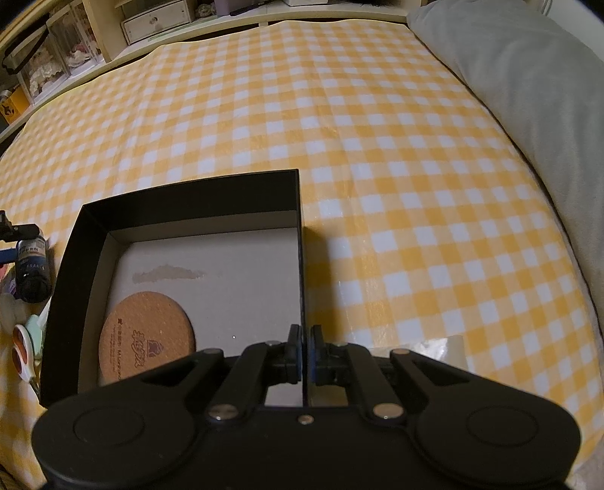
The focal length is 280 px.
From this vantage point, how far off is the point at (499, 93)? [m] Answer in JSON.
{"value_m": 0.257}
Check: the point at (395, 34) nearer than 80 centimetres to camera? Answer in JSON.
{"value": true}
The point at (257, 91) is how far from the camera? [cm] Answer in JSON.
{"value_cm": 31.3}
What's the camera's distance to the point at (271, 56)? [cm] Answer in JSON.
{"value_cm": 34.8}
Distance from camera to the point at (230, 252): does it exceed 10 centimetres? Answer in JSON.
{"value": true}
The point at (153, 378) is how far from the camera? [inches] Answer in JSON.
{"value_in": 2.5}
